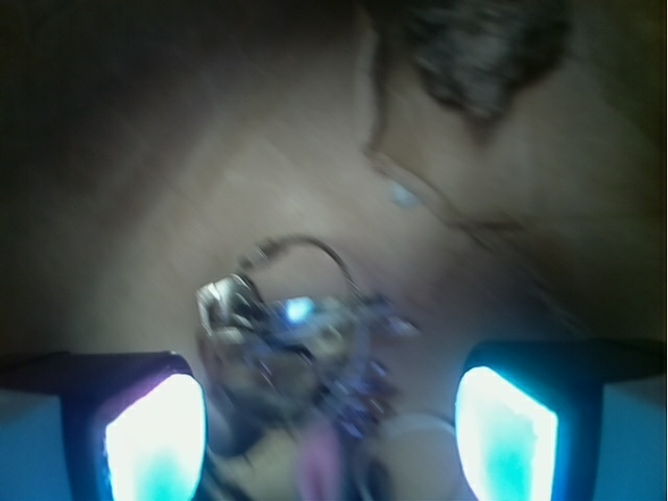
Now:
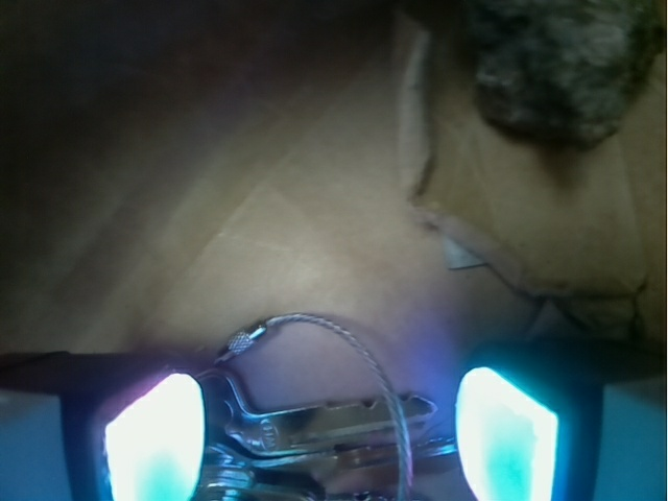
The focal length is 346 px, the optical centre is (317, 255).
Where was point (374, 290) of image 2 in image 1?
[340, 217]
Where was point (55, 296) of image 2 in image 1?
[100, 223]
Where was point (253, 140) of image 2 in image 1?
[250, 101]
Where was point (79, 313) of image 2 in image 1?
[119, 235]
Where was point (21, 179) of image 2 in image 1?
[71, 131]
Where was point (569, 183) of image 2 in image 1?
[484, 141]
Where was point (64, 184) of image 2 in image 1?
[104, 135]
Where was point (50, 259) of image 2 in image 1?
[95, 194]
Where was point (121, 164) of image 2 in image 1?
[148, 119]
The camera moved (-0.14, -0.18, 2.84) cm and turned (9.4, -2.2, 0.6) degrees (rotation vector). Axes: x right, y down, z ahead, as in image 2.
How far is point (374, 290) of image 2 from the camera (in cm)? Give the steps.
Match in image 1: (340, 217)
Lens distortion: small
With the camera's turn undone = (340, 217) rotated by (-9.4, 2.2, -0.6) degrees = (353, 274)
Parallax in x = 353 - 374 = -21 px
Pixels from centre = 353 - 317 = 36 px
Depth = (focal length * move right - pixels from centre * move ahead) / parallax = (346 * (-0.14) - 36 * 2.84) / (-21) = (-48.44 - 102.24) / (-21) = -150.68 / (-21) = 7.2 cm
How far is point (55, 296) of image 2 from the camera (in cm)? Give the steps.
Match in image 1: (100, 223)
Lens distortion: too large to triangulate
Estimated depth ~ 7.6 cm
